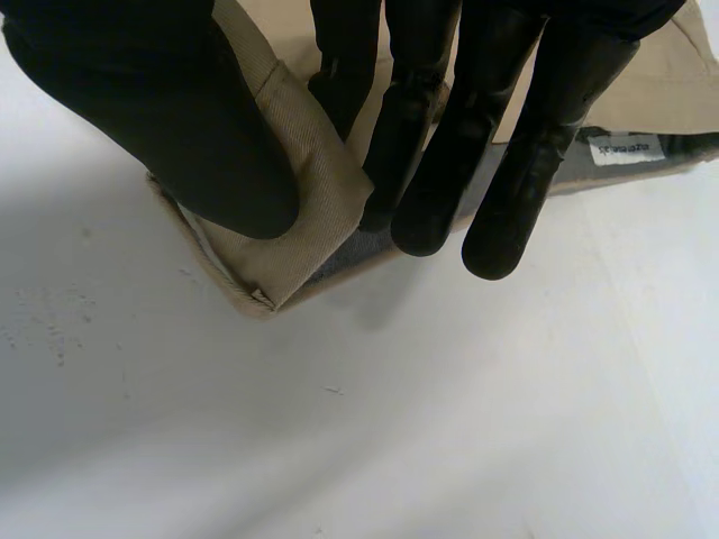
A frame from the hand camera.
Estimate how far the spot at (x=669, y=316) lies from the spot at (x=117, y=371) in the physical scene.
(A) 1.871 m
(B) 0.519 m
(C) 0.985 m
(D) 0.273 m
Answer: (D)
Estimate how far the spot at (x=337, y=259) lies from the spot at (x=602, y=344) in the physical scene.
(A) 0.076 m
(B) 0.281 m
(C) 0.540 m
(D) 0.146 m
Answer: (D)
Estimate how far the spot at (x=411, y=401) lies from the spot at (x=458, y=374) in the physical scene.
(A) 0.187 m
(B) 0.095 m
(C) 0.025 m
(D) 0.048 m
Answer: (C)
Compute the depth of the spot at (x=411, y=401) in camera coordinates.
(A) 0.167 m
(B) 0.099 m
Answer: (A)
